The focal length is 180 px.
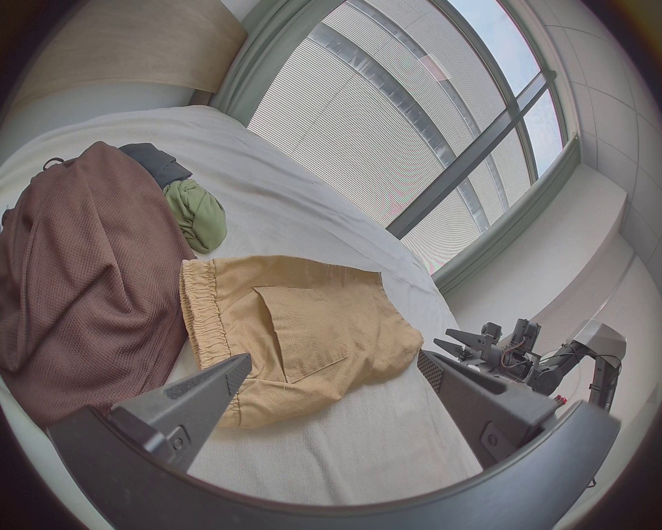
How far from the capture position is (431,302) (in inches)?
33.30

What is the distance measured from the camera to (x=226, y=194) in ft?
1.08

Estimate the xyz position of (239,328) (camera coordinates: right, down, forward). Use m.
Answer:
(-0.091, 0.062, 0.160)

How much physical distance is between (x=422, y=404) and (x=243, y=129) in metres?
1.29

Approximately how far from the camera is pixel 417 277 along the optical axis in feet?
3.23

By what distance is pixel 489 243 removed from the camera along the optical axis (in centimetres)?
142.2

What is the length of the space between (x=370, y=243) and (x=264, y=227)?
517 mm

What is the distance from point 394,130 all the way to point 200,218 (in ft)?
4.28

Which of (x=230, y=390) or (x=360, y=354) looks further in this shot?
(x=360, y=354)

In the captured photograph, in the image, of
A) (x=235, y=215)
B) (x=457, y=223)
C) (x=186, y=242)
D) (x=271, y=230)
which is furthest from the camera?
(x=457, y=223)

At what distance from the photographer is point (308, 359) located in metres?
0.19

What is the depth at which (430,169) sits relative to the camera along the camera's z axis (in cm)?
119.3

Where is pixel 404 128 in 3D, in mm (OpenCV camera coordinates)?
(504, -939, 983)

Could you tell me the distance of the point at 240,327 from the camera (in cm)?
16.1

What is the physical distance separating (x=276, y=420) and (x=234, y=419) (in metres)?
0.04

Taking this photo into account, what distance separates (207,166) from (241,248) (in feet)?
0.83

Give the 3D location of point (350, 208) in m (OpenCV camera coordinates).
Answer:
(0.109, -0.318, 0.978)

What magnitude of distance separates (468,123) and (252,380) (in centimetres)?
183.6

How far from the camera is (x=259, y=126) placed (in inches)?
34.55

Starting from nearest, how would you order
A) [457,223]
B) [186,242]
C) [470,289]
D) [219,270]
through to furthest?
[219,270] < [186,242] < [457,223] < [470,289]

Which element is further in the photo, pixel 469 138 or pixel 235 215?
pixel 469 138

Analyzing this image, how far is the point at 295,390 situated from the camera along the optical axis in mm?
147

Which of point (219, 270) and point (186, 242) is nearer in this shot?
point (219, 270)
